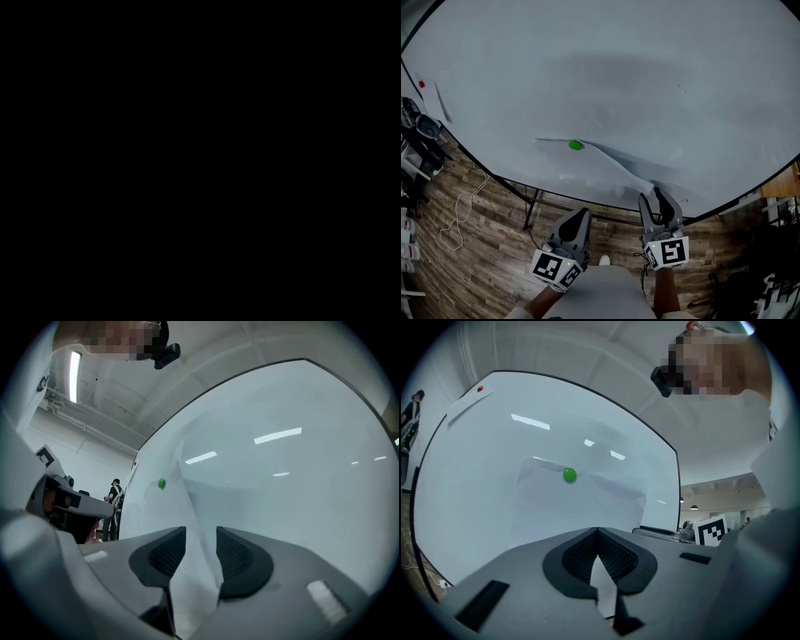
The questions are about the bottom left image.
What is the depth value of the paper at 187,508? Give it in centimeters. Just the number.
18.8
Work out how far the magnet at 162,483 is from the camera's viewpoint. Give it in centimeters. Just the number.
26.5
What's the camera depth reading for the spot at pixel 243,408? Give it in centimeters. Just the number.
17.0
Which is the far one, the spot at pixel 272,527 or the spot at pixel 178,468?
spot at pixel 178,468
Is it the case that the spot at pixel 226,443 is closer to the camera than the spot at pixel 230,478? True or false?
False
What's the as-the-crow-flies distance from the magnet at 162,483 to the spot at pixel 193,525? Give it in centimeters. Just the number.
15.7
